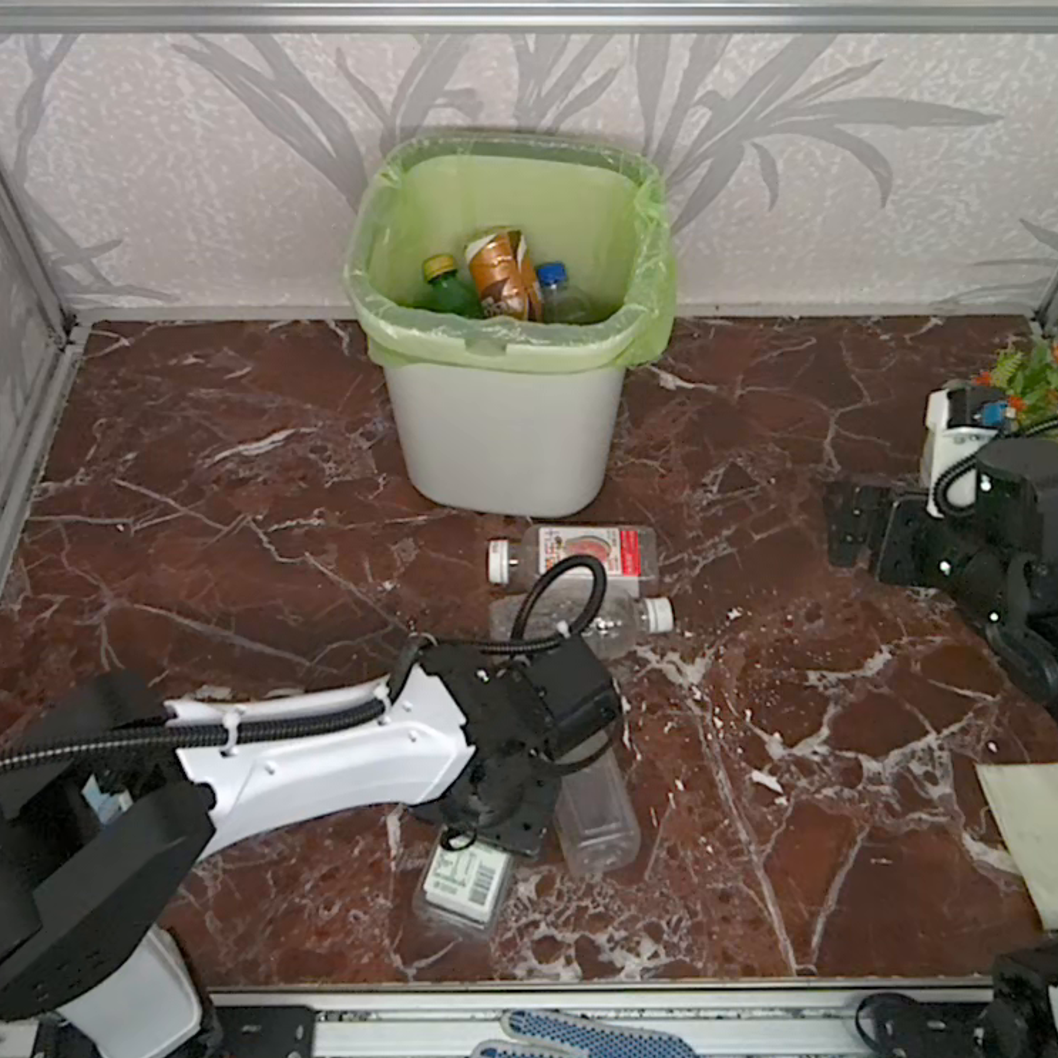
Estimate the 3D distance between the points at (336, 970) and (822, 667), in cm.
48.5
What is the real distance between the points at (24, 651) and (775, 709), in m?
0.686
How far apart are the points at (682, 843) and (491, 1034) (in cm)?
20.4
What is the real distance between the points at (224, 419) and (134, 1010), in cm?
65.5
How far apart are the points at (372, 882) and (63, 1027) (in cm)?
23.8
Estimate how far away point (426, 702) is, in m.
0.588
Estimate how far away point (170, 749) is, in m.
0.470
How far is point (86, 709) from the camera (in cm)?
46.8
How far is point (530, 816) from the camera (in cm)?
75.9
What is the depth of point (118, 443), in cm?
113.1
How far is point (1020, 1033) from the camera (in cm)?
66.5
